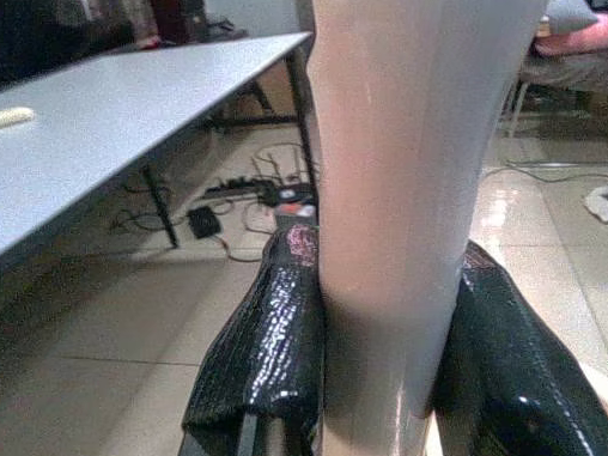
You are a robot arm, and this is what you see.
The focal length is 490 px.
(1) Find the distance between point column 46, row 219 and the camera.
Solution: 50.2 cm
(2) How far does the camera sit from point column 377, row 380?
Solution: 7.3 cm
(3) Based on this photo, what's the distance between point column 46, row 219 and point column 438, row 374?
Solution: 51.0 cm
